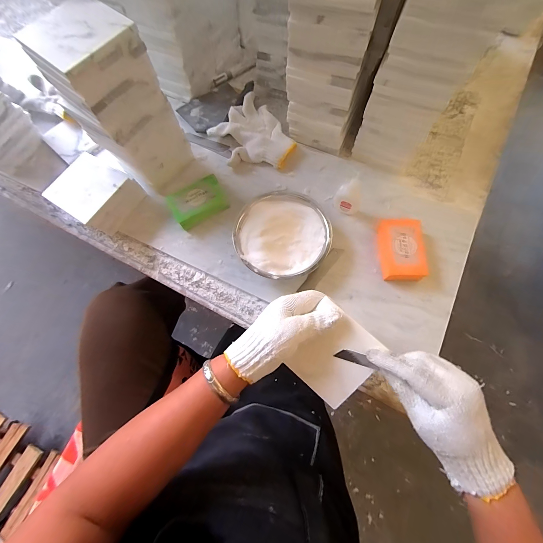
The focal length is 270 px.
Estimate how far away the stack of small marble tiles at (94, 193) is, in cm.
46.4
